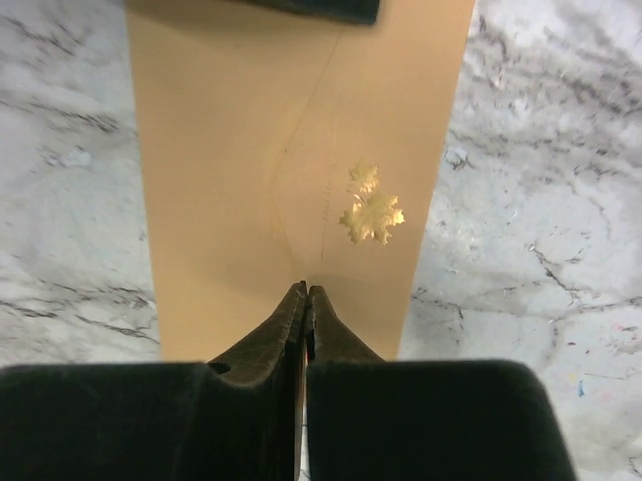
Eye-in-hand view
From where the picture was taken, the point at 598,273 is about 0.156m away.
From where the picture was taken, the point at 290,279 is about 0.166m away.
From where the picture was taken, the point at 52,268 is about 0.173m away.
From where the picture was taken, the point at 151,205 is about 0.156m away.
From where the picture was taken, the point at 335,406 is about 0.032m away.
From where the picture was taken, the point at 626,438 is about 0.193m away.
